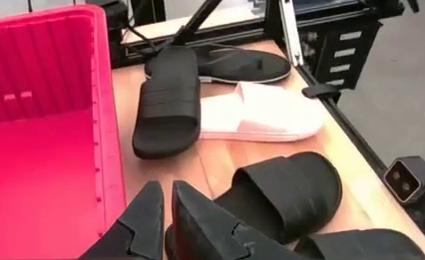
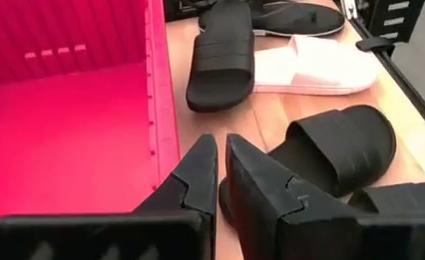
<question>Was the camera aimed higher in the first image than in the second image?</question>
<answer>yes</answer>
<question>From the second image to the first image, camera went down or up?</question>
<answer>up</answer>
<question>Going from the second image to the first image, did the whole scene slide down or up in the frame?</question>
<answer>down</answer>
